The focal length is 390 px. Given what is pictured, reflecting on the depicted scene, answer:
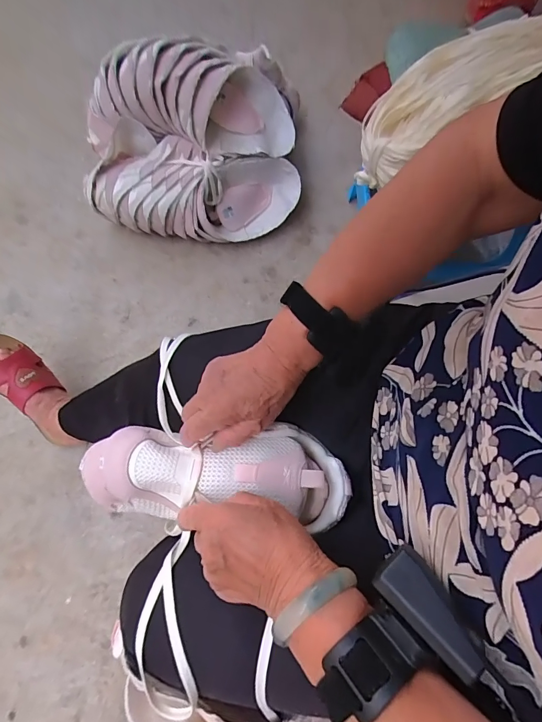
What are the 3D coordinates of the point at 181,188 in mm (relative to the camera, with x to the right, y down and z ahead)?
(-174, -336, 768)

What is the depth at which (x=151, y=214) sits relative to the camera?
31.49 inches

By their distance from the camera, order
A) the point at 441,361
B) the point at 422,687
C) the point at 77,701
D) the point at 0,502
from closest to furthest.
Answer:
the point at 422,687
the point at 441,361
the point at 77,701
the point at 0,502

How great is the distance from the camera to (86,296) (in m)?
0.850

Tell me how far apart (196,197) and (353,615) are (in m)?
0.754

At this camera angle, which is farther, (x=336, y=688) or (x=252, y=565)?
(x=252, y=565)

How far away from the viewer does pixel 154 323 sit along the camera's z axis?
2.763ft

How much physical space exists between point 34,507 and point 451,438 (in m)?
0.732

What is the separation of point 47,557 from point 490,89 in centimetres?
100.5

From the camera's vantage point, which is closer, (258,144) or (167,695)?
(167,695)

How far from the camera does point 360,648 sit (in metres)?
0.224

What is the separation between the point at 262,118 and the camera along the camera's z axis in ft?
2.718

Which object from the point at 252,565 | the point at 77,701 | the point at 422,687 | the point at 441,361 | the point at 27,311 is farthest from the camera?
the point at 27,311

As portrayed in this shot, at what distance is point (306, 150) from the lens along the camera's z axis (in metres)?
1.075

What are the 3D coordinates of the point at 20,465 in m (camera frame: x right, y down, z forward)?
(-0.467, 0.195, 0.736)

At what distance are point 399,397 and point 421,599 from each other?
0.147 m

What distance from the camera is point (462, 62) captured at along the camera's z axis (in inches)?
22.36

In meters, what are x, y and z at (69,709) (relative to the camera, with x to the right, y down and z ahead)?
(-0.307, 0.532, 0.601)

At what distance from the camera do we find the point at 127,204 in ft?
2.581

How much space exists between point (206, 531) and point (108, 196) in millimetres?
729

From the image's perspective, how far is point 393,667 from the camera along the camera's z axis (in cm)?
21.9

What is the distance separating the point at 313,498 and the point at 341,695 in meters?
0.177

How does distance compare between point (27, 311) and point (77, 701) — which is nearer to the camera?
point (77, 701)
